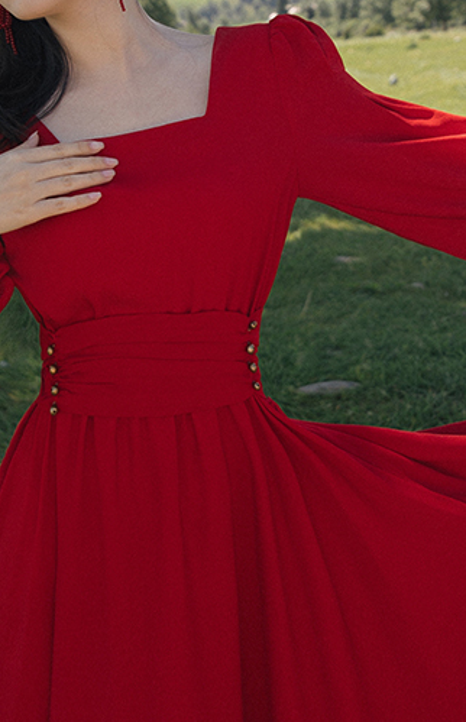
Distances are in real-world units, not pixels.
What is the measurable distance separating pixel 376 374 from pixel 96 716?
4.73m

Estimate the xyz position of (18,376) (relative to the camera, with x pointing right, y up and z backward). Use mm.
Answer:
(-1512, -119, -7234)

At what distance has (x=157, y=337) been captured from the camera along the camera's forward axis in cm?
210

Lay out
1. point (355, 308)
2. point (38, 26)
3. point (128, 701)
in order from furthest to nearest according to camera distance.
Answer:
point (355, 308) → point (38, 26) → point (128, 701)

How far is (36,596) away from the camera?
2044 millimetres

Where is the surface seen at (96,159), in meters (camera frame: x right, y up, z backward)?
(-0.26, 0.38, -1.99)

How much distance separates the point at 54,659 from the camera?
6.57 ft

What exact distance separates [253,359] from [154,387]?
0.28 meters

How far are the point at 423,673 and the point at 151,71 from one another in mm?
1418

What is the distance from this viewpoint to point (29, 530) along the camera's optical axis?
2.11 metres

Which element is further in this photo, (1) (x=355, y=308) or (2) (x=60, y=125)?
(1) (x=355, y=308)

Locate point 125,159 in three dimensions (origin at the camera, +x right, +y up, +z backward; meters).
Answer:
(-0.22, 0.41, -2.10)

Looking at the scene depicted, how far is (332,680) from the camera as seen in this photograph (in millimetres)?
2027

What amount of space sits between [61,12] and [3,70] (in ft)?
0.64

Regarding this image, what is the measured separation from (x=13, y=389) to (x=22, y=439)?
485 cm

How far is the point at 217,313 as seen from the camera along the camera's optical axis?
2.15 metres

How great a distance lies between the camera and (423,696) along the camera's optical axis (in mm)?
2088

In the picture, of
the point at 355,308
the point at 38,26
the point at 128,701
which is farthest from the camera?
the point at 355,308

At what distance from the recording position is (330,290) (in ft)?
28.3

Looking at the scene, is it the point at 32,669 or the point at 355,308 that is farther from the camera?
the point at 355,308

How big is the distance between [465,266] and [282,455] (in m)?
7.36

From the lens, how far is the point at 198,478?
2.08 m

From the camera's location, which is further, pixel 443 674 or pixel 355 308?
pixel 355 308
